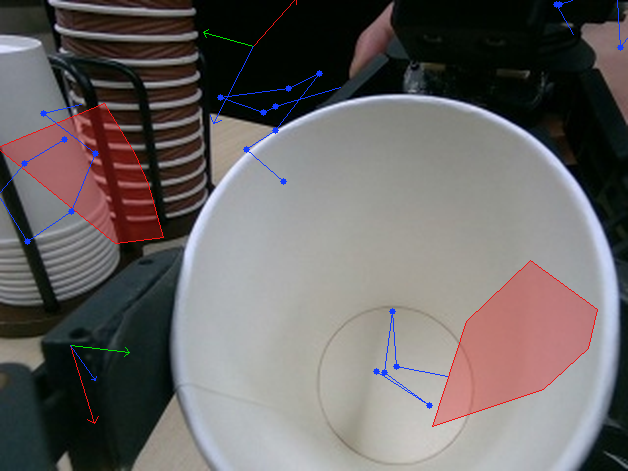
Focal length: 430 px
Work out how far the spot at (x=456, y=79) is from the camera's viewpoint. Close to 15.0 cm.
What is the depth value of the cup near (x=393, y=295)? 12.6 cm or so.
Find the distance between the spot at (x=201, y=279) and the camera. Depth: 8.4 cm.
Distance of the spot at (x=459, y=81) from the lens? Its depth is about 14.9 cm.
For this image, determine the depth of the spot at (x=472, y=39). Roughly 13.3 cm.
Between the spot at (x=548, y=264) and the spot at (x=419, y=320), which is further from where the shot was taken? The spot at (x=419, y=320), by depth.
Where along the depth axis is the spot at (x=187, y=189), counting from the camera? Around 33.5 cm.
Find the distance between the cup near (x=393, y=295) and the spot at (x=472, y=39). Around 8.5 cm.
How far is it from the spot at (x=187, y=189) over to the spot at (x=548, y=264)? Close to 29.7 cm.
